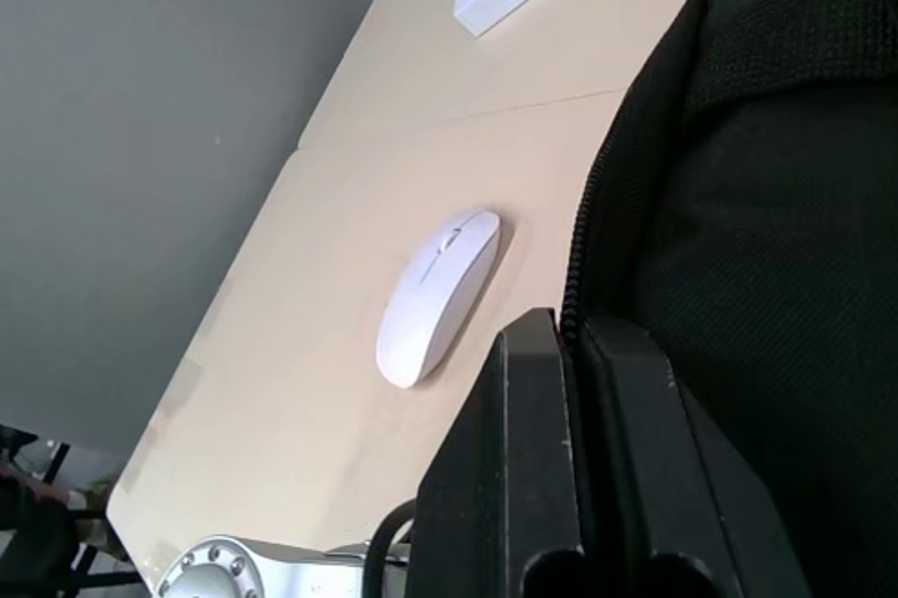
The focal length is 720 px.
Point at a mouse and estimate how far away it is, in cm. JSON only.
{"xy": [440, 286], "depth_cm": 39.8}
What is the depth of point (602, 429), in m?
0.07
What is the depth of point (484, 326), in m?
0.38
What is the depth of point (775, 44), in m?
0.12
